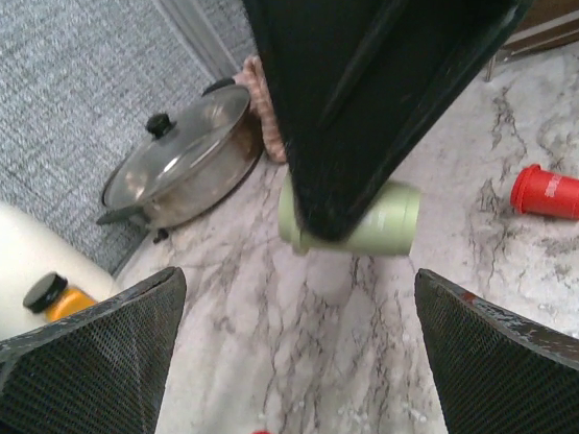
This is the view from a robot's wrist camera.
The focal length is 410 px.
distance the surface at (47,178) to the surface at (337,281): 48.5cm
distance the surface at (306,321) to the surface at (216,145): 26.8cm
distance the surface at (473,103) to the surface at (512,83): 4.2cm
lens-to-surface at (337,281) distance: 35.2cm
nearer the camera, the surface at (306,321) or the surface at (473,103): the surface at (306,321)
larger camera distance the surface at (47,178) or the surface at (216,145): the surface at (47,178)
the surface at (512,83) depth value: 41.7cm
